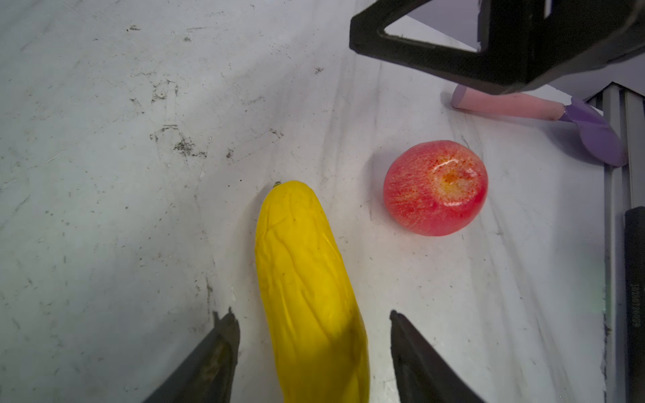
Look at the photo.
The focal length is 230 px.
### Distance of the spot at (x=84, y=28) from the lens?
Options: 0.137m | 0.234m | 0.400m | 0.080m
0.234m

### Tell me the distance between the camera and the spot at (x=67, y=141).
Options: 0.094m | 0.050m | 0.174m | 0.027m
0.174m

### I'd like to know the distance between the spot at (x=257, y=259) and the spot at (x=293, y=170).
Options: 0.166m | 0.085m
0.085m

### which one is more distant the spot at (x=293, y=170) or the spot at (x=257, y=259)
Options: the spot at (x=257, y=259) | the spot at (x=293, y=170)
the spot at (x=293, y=170)

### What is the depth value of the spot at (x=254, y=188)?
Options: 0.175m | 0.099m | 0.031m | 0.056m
0.175m

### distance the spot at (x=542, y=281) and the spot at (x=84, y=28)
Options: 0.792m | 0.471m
0.471m

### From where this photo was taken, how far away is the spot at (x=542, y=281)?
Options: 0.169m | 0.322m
0.169m

